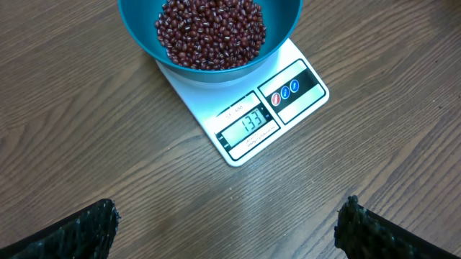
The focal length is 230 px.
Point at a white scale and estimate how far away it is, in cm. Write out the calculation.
Location: (248, 108)
Edges: (195, 117), (294, 45)
Span in pixels = sqrt((294 - 195)**2 + (117 - 45)**2) = 122 px
Actual span ~ 14.9 cm
Depth = focal length * actual span / span in pixels = 230 * 14.9 / 122 = 28.1 cm
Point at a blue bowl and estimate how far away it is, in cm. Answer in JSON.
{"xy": [140, 11], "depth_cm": 23.4}
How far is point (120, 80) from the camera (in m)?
0.297
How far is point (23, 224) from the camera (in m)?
0.260
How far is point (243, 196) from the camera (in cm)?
27.2
